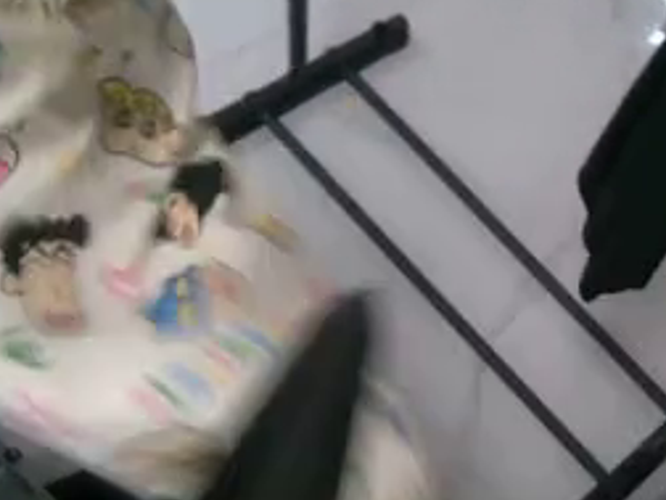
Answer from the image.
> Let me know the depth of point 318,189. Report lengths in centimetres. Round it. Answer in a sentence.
Its depth is about 122cm.
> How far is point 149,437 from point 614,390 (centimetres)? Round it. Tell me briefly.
~85cm
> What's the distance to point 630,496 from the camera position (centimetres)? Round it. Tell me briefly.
103cm from the camera.
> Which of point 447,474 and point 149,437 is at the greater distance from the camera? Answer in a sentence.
Point 447,474 is further away.
